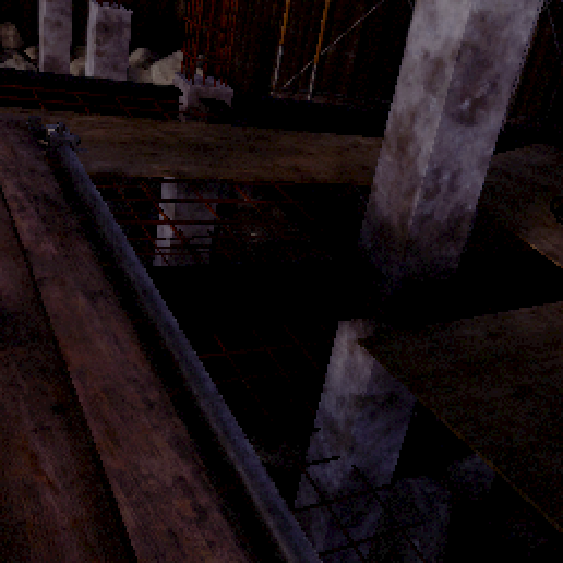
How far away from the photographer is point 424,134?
4.94 metres

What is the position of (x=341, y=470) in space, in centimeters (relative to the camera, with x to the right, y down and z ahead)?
(58, 170, 627)

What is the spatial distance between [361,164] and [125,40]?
7440 millimetres

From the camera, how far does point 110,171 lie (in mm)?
6305

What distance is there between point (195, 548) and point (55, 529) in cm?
23

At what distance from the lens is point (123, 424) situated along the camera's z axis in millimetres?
1450

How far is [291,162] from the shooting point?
750 cm

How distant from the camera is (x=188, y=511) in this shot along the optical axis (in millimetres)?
1265

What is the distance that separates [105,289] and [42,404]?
0.47m

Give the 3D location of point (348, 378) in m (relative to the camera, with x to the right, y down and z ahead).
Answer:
(0.62, 0.85, 6.08)

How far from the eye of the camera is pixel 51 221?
7.30 ft

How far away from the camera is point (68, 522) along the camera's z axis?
125 centimetres

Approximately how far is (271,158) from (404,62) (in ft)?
8.56

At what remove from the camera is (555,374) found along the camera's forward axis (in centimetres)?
449

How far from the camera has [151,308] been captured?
1946mm

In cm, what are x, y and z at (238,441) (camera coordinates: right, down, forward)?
(-8, 34, 150)
